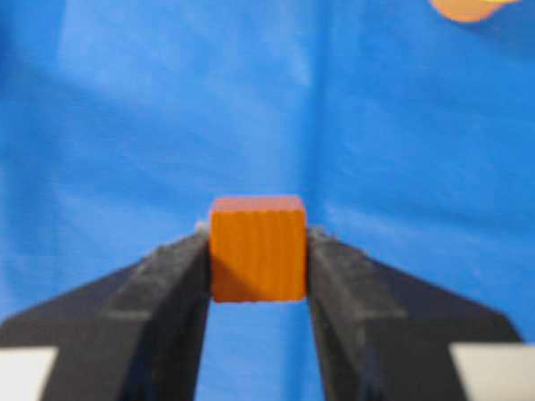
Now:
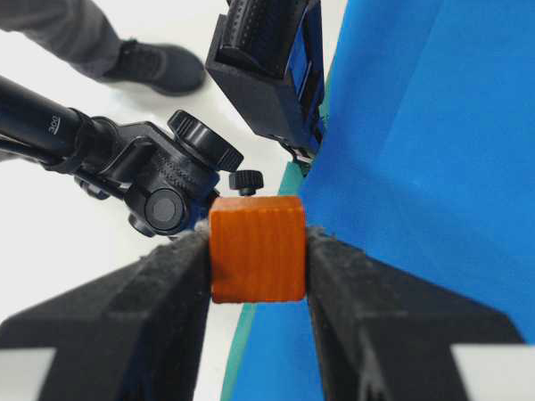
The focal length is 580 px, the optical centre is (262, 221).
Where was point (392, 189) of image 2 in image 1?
[79, 89]
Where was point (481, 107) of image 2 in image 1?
out of view
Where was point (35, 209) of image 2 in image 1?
out of view
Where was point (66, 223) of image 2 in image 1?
out of view
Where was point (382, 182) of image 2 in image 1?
[66, 84]
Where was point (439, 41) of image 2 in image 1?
out of view
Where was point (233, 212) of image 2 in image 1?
moved
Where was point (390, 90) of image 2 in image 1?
out of view
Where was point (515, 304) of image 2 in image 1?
[221, 188]
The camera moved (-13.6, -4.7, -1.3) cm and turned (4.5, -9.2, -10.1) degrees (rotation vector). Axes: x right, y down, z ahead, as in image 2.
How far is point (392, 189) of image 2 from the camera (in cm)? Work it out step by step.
Same point in image 1: (79, 89)
Lens distortion: small
Corrected for the turn = (79, 89) rotated by (-4.5, 9.2, 10.1) degrees = (199, 119)
Disparity in x = 199 − 392 = -193 px
Pixels from centre = 199 − 262 = -63 px
Depth = (focal length × move right − pixels from centre × move ahead) ÷ disparity = (580 × (-13.6) − (-63) × (-1.3)) ÷ (-193) = (-7888 − 81.9) ÷ (-193) = -7969.9 ÷ (-193) = 41.3 cm
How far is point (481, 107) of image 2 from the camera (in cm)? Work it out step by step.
Same point in image 1: out of view, so can't triangulate
Depth ≈ 40.3 cm
